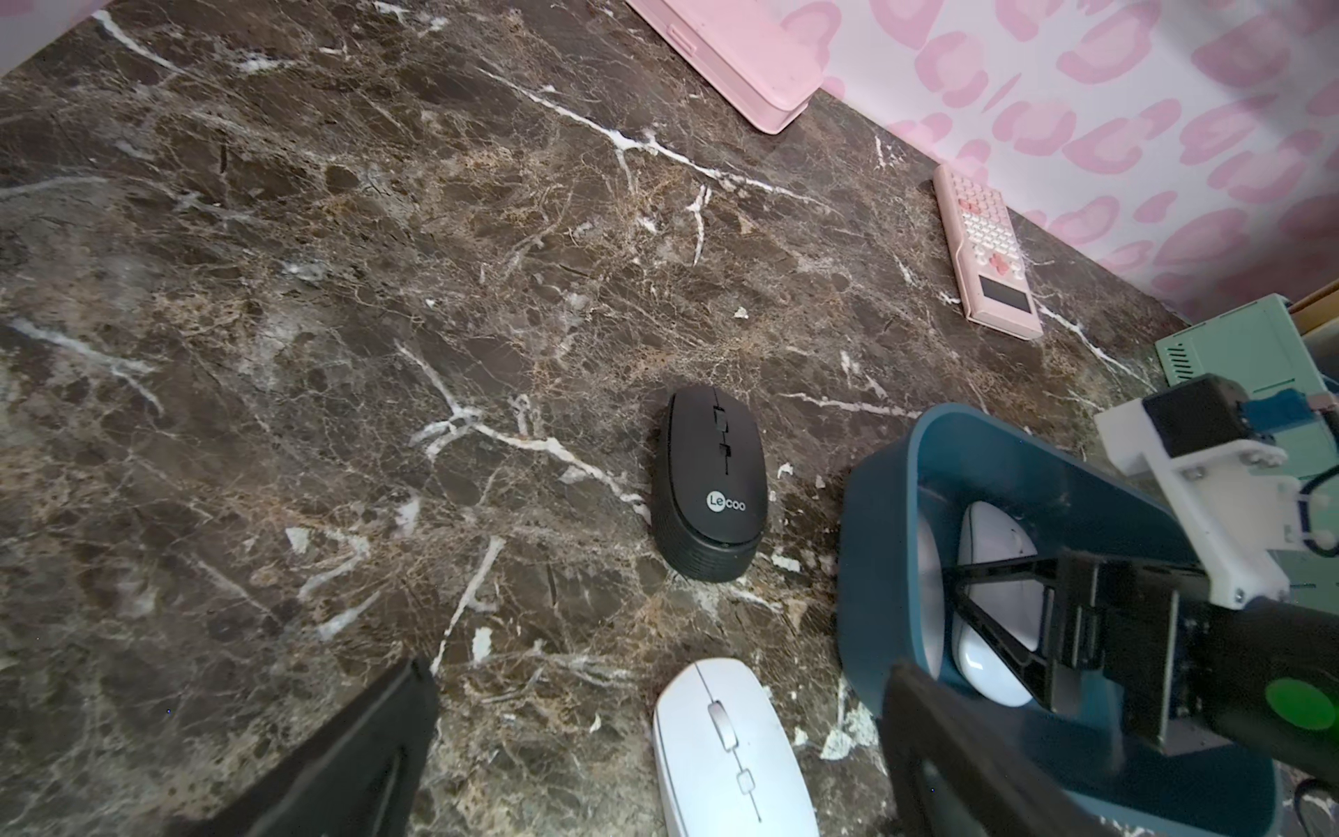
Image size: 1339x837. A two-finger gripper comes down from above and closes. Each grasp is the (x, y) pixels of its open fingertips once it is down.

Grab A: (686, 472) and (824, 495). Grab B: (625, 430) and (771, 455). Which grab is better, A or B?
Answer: B

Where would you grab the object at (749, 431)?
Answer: [[624, 465], [772, 484]]

